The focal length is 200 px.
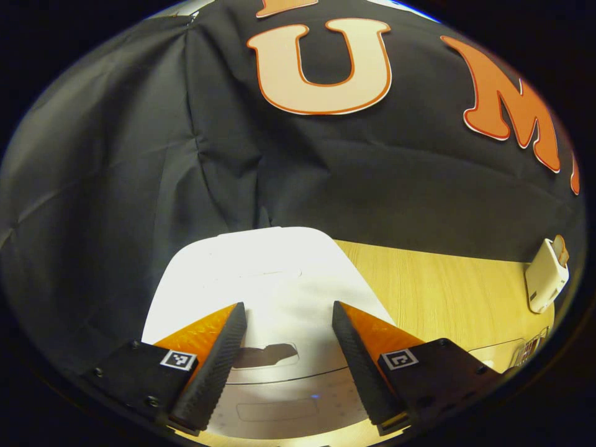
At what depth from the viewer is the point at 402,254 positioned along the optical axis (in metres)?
0.346

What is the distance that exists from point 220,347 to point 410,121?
321mm

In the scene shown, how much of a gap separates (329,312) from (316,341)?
3.4cm

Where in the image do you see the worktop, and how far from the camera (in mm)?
[436,292], 289 mm

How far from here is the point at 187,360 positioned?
61mm

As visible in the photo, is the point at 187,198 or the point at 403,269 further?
the point at 187,198

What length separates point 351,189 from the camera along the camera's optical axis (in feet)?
0.976

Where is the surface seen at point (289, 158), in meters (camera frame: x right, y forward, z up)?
(-0.013, 0.321, 0.125)

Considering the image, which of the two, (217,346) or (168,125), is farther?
(168,125)

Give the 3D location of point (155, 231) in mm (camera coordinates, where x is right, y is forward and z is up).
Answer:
(-337, 383, -20)

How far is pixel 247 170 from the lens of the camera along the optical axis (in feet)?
1.288

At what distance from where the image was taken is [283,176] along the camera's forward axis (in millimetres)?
345

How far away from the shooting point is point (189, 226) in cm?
42.0

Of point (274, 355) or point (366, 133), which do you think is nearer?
point (274, 355)

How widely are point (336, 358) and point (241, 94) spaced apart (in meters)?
0.451

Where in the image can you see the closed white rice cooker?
(269, 274)

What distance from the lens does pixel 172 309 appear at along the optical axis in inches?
6.13

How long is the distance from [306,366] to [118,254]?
491 mm

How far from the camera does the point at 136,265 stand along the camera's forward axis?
37.0 centimetres
